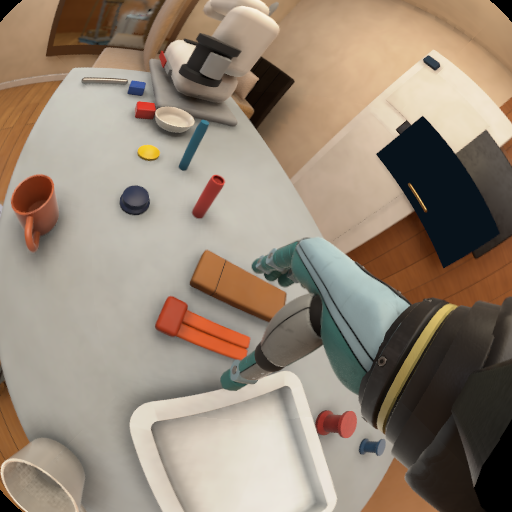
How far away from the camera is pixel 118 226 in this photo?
0.26 meters

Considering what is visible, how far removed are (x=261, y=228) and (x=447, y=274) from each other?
4.923 feet

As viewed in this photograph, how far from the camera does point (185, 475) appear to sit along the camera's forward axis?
0.14 metres

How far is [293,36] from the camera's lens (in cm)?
147.0

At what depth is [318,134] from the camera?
165.3cm

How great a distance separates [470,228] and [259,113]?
202.0 cm

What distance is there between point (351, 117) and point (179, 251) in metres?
1.84

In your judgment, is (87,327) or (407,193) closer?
(87,327)

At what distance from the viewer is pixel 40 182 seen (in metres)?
0.16

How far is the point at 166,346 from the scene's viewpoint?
0.23m

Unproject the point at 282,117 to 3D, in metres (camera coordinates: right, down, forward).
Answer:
(0.286, -1.493, 1.901)

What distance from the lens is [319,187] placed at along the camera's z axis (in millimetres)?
1626

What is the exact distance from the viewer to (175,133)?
1.389 feet

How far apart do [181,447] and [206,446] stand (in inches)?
1.26

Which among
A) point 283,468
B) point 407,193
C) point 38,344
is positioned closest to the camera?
point 38,344

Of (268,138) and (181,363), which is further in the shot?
(268,138)

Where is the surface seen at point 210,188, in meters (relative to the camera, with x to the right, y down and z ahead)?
(-0.068, -0.101, 0.296)

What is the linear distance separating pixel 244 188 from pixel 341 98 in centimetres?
174.1

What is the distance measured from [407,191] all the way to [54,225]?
64.11 inches

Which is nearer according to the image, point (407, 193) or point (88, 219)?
point (88, 219)

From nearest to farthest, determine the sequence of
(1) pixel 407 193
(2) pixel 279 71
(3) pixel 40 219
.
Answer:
(3) pixel 40 219
(1) pixel 407 193
(2) pixel 279 71

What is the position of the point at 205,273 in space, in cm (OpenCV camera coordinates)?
(-7.1, 2.4, 28.6)

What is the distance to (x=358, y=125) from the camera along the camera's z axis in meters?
1.25
